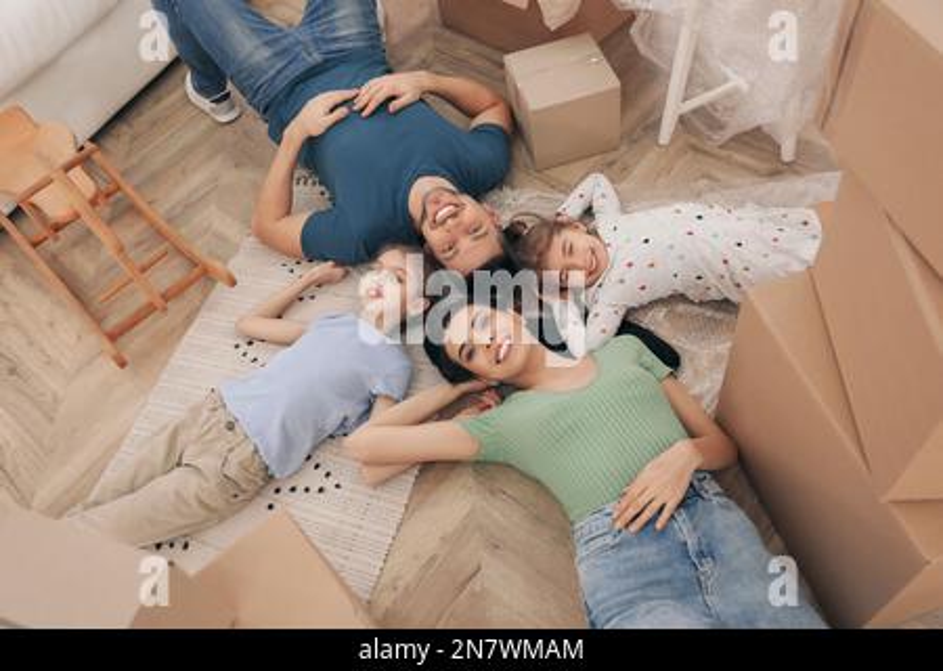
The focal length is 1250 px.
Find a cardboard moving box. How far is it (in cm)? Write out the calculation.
Pixel: (564, 101)
Edge pixels: (543, 45), (585, 156)
Span in the image = √((585 - 543)² + (156 - 45)²) = 119 px
Real span ≈ 31.0 cm
Depth = focal length · real span / span in the image = 1250 · 31.0 / 119 = 325.6 cm
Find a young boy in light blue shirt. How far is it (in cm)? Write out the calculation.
Pixel: (265, 412)
Edge pixels: (105, 533), (420, 282)
Span in the image = √((420 - 105)² + (533 - 282)²) = 403 px
Real span ≈ 94.1 cm
Depth = focal length · real span / span in the image = 1250 · 94.1 / 403 = 291.9 cm
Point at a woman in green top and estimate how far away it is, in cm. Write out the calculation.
Pixel: (598, 472)
Edge pixels: (430, 351), (820, 623)
Span in the image = √((820 - 430)² + (623 - 351)²) = 475 px
Real span ≈ 101.4 cm
Depth = focal length · real span / span in the image = 1250 · 101.4 / 475 = 266.8 cm
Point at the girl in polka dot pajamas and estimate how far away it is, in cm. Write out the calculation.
Pixel: (656, 254)
Edge pixels: (518, 258), (820, 237)
Span in the image = √((820 - 518)² + (258 - 237)²) = 303 px
Real span ≈ 71.4 cm
Depth = focal length · real span / span in the image = 1250 · 71.4 / 303 = 294.6 cm
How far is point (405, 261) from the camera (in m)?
3.05
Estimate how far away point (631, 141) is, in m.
3.42
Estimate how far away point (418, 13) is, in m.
3.85
